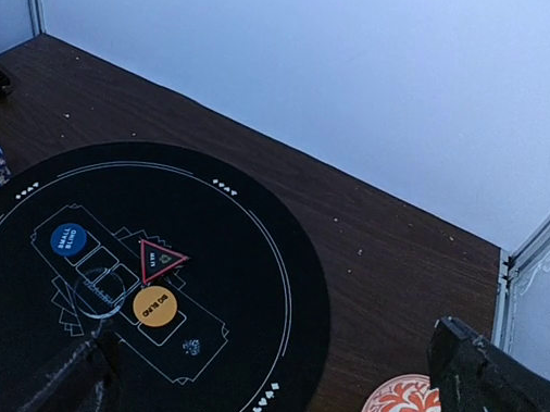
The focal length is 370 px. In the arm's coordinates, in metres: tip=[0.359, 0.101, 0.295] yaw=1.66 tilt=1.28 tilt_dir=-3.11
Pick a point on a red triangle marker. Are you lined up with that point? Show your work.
Red triangle marker: pixel (160, 260)
Where the gripper would land, going straight down: below the image
Error right in the image ≈ -0.089 m
Error up in the image ≈ 0.193 m
Image right, in the arm's axes = (cos(yaw), sin(yaw)) = (cos(1.66), sin(1.66)) = (-0.089, 0.996)
Image up, in the arm's axes = (-sin(yaw), cos(yaw)) = (-0.996, -0.089)
Move = error right × image right + error up × image up = -0.089 × (-0.089, 0.996) + 0.193 × (-0.996, -0.089) = (-0.184, -0.106) m
Goal = tip + move = (0.359, 0.101) + (-0.184, -0.106) = (0.175, -0.005) m
Length of the move = √((-0.184)² + (-0.106)²) = 0.212 m
Lined up (within 0.02 m)? 0.212 ≥ 0.02, so no
